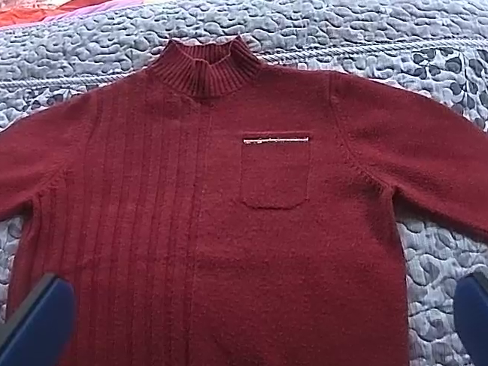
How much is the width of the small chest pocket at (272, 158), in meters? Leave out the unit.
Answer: 0.088
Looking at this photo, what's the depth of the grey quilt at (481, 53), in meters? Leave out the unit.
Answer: 0.632
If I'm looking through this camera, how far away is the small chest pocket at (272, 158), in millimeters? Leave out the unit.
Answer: 598
